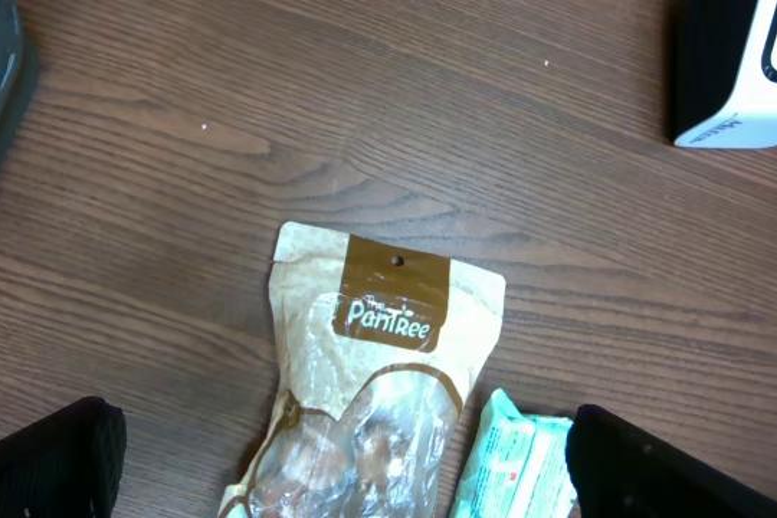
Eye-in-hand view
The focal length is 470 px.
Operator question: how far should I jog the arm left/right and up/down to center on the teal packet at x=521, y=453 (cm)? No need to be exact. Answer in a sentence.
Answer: To center the teal packet at x=521, y=453 on the tool axis, the gripper moves 11 cm right and 16 cm down.
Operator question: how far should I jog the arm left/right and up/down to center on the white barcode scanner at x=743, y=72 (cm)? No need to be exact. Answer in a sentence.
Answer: To center the white barcode scanner at x=743, y=72 on the tool axis, the gripper moves 24 cm right and 5 cm up.
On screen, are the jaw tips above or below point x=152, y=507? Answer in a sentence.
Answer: The jaw tips appear above point x=152, y=507 in the camera image.
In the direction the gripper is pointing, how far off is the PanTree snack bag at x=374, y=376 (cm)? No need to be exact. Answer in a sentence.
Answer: The gripper's remaining advance to be level with the PanTree snack bag at x=374, y=376 is 15 cm.
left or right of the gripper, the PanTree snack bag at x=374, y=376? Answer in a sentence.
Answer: Compared with the jaws, the PanTree snack bag at x=374, y=376 is off to the right.
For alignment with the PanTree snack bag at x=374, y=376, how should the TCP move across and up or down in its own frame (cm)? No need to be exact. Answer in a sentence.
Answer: To center the PanTree snack bag at x=374, y=376 on the tool axis, the gripper moves 2 cm right and 12 cm down.
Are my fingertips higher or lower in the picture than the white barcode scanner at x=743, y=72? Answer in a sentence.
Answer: The fingertips are lower in the picture.
